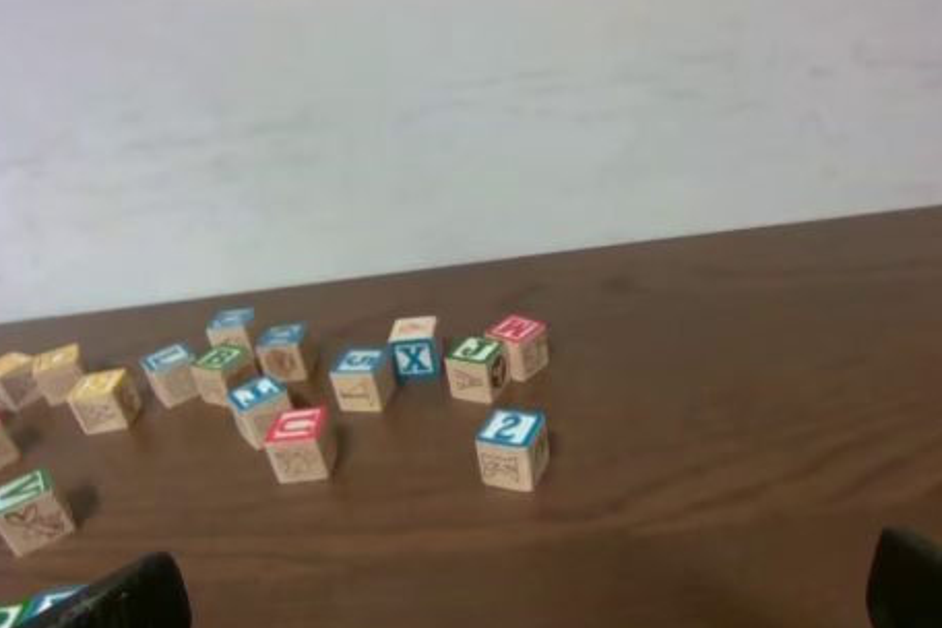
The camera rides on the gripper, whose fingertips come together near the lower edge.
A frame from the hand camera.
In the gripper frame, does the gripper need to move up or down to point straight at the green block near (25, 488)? Down.
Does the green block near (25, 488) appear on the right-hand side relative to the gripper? Nope.
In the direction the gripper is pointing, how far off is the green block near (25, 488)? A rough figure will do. About 22 centimetres.
